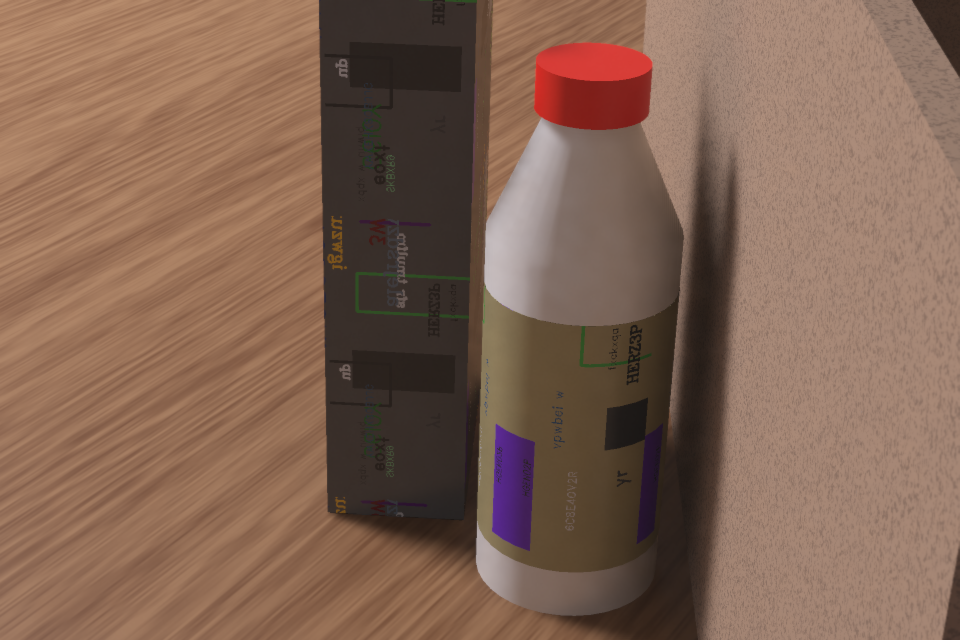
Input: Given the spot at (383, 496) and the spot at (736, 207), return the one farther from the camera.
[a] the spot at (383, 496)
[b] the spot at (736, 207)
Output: a
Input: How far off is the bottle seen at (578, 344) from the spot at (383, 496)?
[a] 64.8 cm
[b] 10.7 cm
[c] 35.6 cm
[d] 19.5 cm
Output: b
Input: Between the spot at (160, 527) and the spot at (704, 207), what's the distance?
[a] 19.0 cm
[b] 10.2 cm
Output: a
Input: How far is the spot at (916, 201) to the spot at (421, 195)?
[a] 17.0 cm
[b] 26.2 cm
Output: b
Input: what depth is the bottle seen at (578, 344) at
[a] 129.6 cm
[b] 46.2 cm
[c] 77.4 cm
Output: b
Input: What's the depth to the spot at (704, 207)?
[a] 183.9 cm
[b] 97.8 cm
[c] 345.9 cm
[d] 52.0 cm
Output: d
